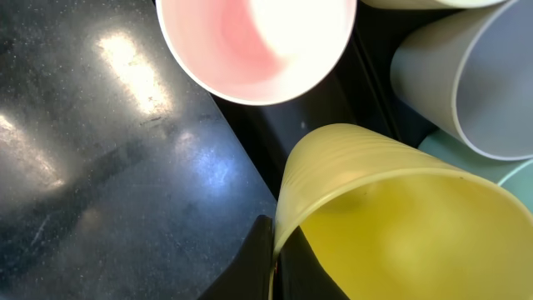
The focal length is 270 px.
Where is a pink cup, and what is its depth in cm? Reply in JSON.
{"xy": [253, 42], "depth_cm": 18.0}
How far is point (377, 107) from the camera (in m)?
0.203
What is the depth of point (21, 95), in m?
0.192
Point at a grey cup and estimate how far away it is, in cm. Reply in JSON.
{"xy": [491, 75], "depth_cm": 16.1}
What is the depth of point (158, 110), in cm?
20.1
